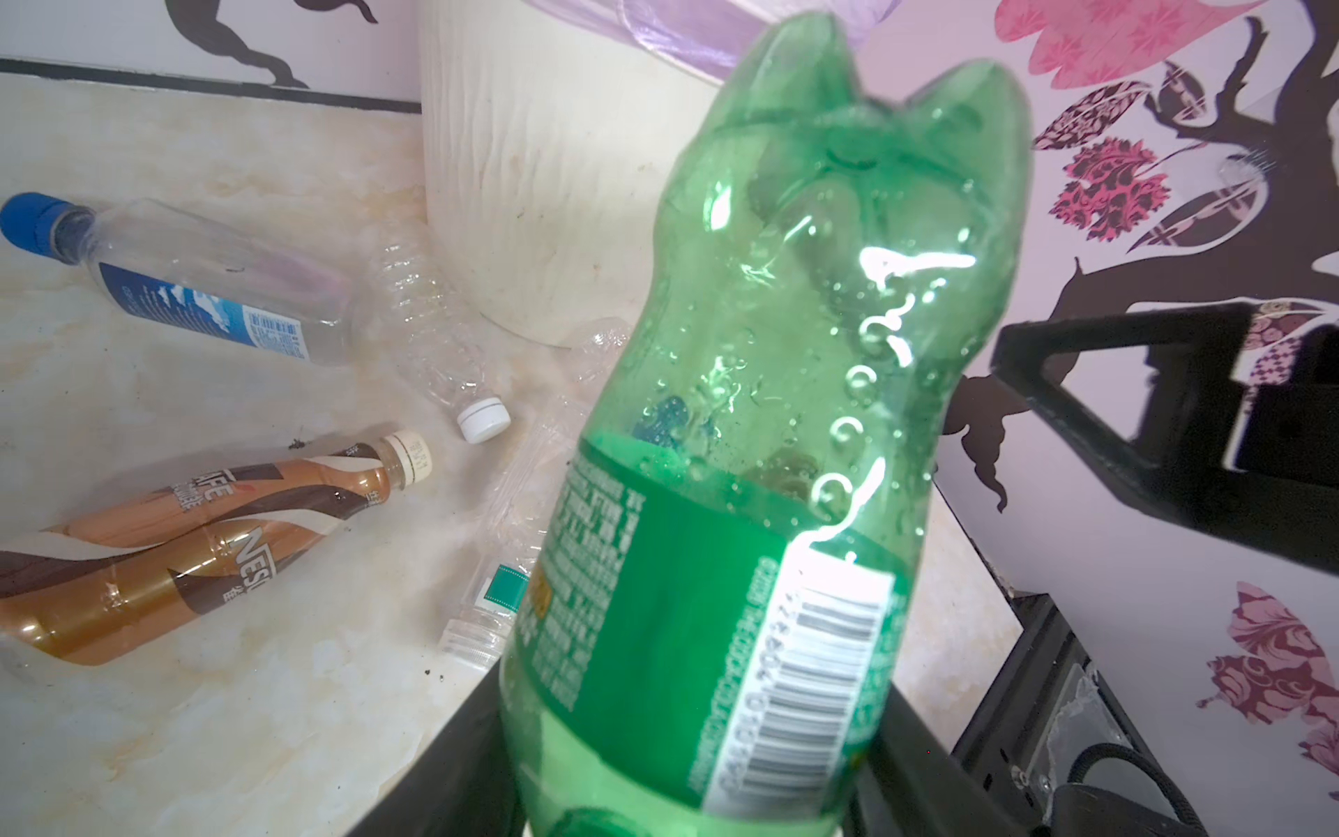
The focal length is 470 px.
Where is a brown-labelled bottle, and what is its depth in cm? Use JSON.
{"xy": [155, 573], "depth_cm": 19.6}
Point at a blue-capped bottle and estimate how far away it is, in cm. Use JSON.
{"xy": [183, 271], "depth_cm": 25.6}
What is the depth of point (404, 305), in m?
0.358
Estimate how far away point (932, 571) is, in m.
0.500
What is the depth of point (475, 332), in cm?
37.6
